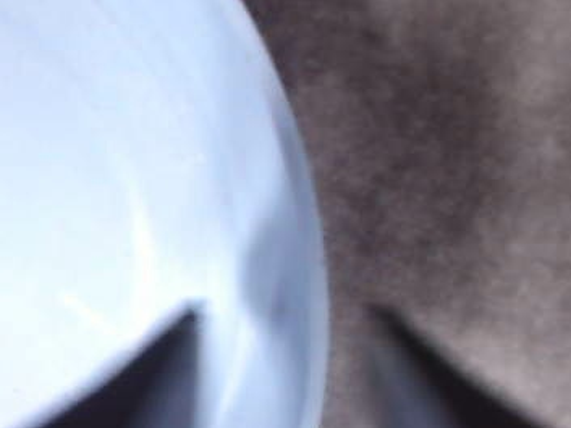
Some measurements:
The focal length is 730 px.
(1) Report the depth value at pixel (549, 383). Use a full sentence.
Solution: Pixel (549, 383) has a depth from the camera of 13.5cm.
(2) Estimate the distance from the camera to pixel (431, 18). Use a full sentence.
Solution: The distance from the camera to pixel (431, 18) is 12.6cm.
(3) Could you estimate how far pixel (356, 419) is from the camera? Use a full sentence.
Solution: The distance between the lens and pixel (356, 419) is 14.8cm.
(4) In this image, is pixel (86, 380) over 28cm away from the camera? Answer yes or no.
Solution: no
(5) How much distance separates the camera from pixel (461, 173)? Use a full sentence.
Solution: The z-distance from the camera to pixel (461, 173) is 13.1cm.
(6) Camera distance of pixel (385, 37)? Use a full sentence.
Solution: From the look of it, pixel (385, 37) is 12.9cm from the camera.
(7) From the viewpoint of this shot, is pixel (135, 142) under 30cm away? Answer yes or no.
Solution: yes
